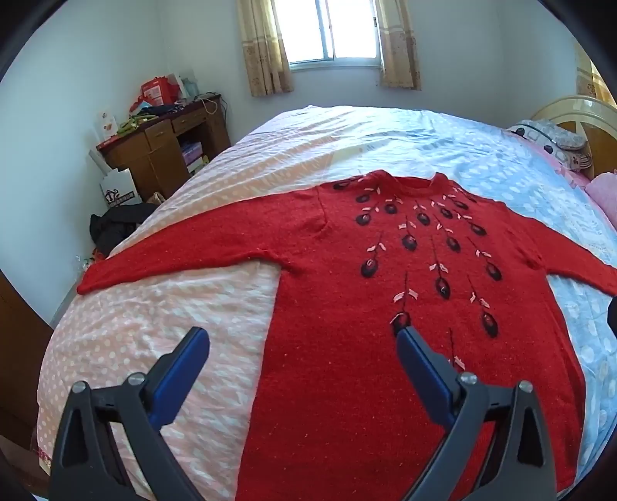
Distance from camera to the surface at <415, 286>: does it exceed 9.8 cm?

Yes

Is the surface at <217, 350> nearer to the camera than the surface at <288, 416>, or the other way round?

The surface at <288, 416>

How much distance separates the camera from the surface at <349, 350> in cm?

18.9 cm

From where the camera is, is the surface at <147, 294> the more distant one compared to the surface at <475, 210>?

No

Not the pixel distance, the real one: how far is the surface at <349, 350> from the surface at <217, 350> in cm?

12.3 cm

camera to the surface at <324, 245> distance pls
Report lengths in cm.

28.8 cm

